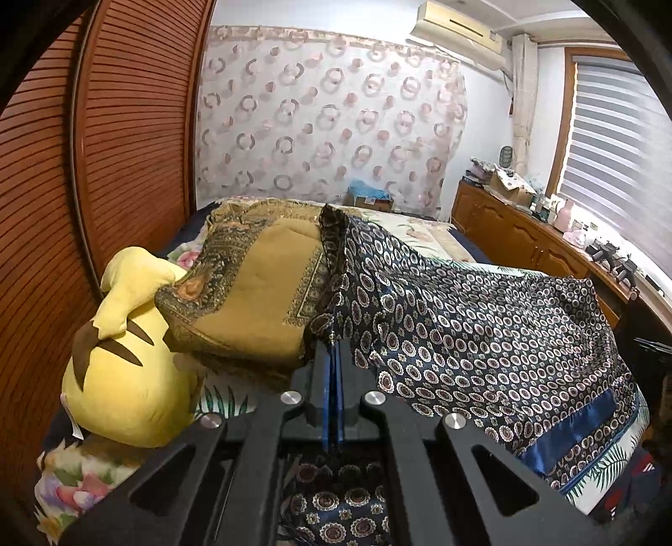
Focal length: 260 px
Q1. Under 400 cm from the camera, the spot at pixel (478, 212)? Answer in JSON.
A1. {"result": true}

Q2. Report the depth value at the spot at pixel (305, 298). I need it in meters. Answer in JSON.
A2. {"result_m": 0.21}

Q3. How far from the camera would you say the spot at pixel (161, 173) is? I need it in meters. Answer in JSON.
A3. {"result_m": 0.77}

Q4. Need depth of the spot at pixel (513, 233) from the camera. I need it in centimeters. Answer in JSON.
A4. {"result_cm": 148}

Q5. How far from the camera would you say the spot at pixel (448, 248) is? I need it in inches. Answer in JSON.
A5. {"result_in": 48}

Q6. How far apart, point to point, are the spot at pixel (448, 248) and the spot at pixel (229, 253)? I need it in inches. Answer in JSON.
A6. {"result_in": 48}

